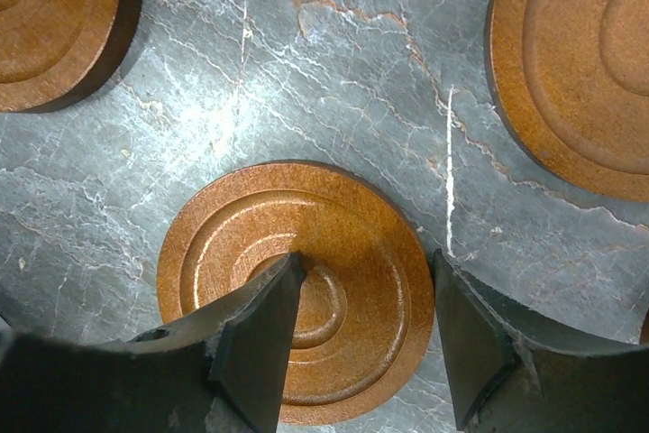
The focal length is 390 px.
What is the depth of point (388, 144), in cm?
14.5
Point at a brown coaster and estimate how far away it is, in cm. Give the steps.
Location: (279, 207)
Edges: (198, 194), (411, 374)
Size in the image = sqrt((411 - 198)^2 + (374 - 194)^2) = 279 px
Physical size ≈ 11.0 cm
Depth = focal length * physical size / size in the image = 390 * 11.0 / 279 = 15.4 cm
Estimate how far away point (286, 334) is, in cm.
12.3
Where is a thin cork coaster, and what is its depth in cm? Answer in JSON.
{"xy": [59, 40], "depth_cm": 13.8}
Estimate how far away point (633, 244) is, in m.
0.145
